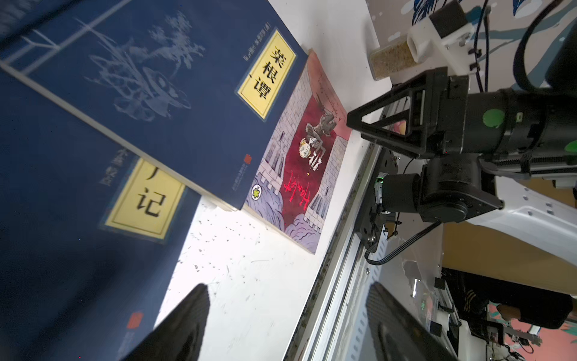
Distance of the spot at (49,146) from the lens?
9.4 cm.

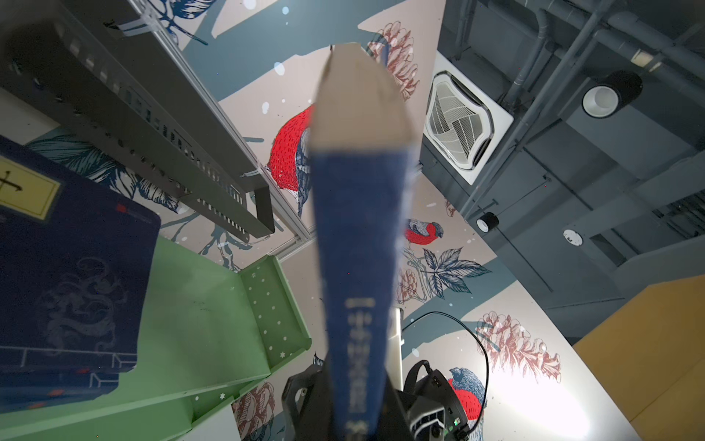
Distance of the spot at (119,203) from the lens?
21.6 cm.

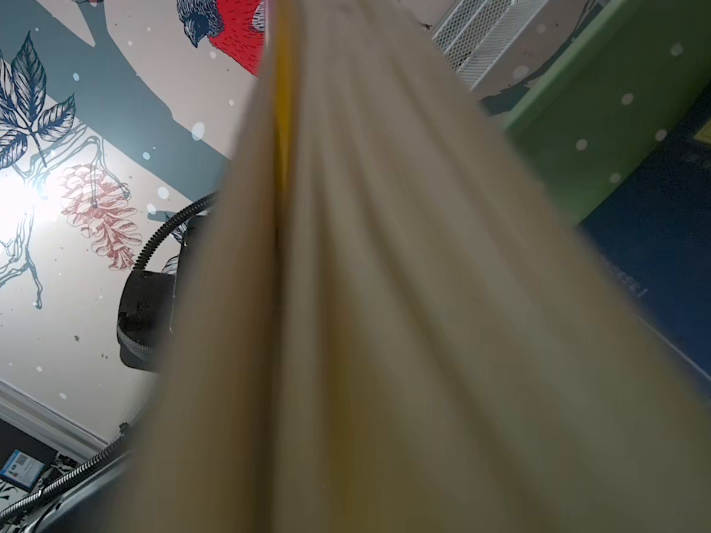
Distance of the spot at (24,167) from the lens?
51.7 cm.

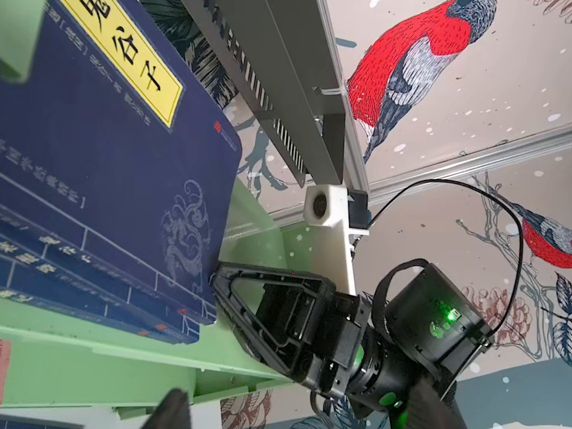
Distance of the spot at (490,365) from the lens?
77.8 cm.

